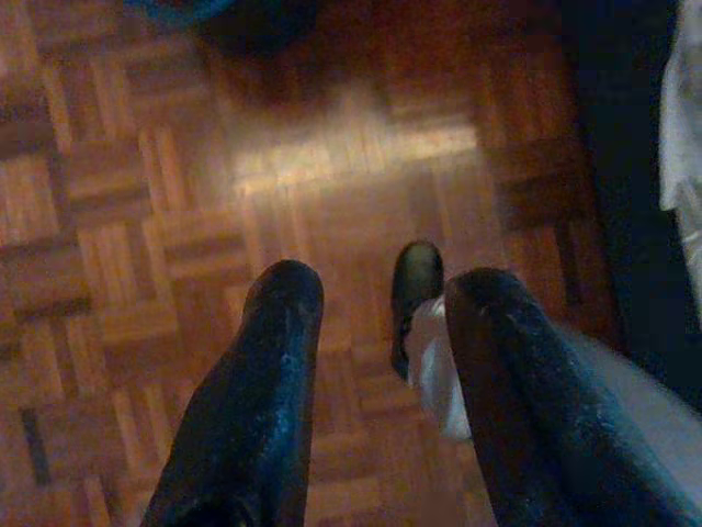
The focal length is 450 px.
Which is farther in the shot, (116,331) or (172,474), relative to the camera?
(116,331)

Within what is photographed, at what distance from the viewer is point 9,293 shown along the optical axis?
663 millimetres

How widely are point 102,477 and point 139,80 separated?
1.953 ft

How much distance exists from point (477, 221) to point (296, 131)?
291 millimetres

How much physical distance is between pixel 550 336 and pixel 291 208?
1.950 ft

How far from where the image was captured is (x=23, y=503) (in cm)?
67.7

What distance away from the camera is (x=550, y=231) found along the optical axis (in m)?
0.633

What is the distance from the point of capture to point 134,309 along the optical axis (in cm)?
65.9

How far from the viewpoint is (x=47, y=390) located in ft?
2.197

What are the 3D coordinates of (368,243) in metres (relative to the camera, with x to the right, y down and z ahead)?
(0.020, -0.035, 0.642)

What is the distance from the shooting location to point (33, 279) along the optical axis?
2.170 feet

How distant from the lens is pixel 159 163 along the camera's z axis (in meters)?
0.647

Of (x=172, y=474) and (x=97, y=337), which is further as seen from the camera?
(x=97, y=337)

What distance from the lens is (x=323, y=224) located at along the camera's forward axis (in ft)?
2.109

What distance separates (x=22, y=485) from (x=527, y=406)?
867mm

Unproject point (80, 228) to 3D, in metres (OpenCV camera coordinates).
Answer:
(-0.407, -0.058, 0.655)
